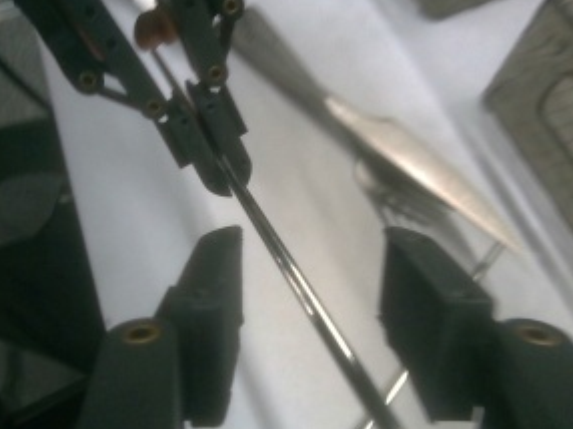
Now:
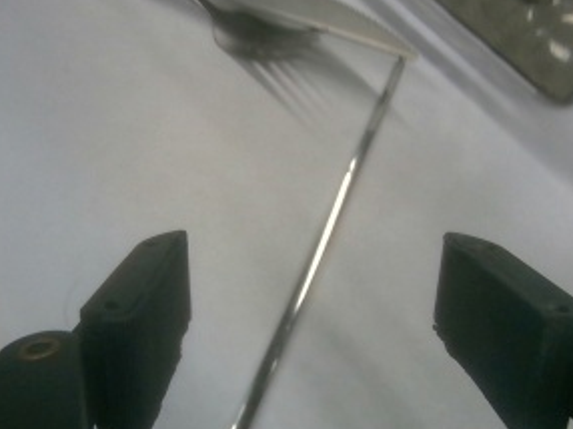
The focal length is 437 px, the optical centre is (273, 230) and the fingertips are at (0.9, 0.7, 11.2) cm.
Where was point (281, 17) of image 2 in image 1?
[417, 177]
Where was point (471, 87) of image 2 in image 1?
[559, 280]
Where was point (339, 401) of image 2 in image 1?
out of view
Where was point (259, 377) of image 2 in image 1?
out of view
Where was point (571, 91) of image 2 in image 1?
out of view
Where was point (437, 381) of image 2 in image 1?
out of view
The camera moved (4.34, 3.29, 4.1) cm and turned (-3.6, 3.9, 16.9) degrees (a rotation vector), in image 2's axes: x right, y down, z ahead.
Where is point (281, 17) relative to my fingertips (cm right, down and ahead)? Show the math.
Same point in image 1: (417, 177)
Lens distortion: small
Without the rotation = (417, 177) rotated by (3.6, -3.9, -16.9) degrees = (361, 115)
Disparity in y = 115 - 17 = 98 px
Pixels from centre = 115 - 230 = -115 px
Depth = (focal length × move down - pixels from centre × move ahead) / disparity = (437 × 3.29 - (-115) × 4.1) / 98 = (1437.73 - (-471.5)) / 98 = 1909.23 / 98 = 19.5 cm
Right of the camera = (x - centre x) × depth / focal length = (281 - 273) × 19.5 / 437 = 0.4 cm
Down from the camera = (y - centre y) × depth / focal length = (17 - 230) × 19.5 / 437 = -9.5 cm
From the fingertips = (right, down, depth) - fingertips = (0.4, -9.5, 19.5) - (0.9, 0.7, 11.2) = (-0.5, -10.2, 8.3) cm
If I closed now, would that point be between the fingertips? no
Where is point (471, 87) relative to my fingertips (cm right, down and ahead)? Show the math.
Same point in image 1: (559, 280)
Lens distortion: small
Without the rotation = (559, 280) rotated by (3.6, -3.9, -16.9) degrees = (517, 174)
Disparity in y = 174 - 87 = 87 px
Pixels from centre = 174 - 230 = -56 px
Depth = (focal length × move down - pixels from centre × move ahead) / disparity = (437 × 3.29 - (-56) × 4.1) / 87 = (1437.73 - (-229.6)) / 87 = 1667.33 / 87 = 19.2 cm
Right of the camera ≈ 8.8 cm
Down from the camera ≈ -6.4 cm
From the fingertips = (right, down, depth) - fingertips = (8.8, -6.4, 19.2) - (0.9, 0.7, 11.2) = (7.9, -7.1, 8.0) cm
If I closed now, would that point be between the fingertips? no
